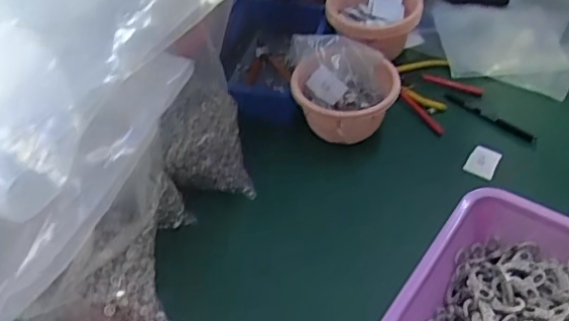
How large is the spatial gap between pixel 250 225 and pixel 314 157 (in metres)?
0.139

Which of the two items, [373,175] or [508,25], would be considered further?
[508,25]

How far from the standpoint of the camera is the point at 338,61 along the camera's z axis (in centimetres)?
86.0

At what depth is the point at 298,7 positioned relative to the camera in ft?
3.367

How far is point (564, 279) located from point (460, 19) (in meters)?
0.576

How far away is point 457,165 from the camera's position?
84.6cm

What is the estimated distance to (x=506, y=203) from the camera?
26.45 inches

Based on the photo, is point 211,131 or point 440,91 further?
point 440,91

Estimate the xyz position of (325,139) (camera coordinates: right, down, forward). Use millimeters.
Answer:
(62, -31, 871)

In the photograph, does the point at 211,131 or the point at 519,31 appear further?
the point at 519,31

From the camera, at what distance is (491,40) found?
100.4 centimetres

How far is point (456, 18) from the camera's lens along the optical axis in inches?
41.62

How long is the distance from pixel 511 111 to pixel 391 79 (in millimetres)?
212

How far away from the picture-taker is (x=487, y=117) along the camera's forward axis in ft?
2.927

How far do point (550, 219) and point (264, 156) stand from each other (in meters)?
0.385

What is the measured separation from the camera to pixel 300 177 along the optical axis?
2.758 feet

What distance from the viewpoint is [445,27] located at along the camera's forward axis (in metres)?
1.045

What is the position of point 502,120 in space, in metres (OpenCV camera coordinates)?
(0.339, -0.062, 0.889)

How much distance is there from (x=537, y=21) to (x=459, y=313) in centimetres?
63.2

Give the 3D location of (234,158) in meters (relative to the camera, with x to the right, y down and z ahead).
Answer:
(-0.071, -0.002, 0.812)

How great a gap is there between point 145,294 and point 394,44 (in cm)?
57.8
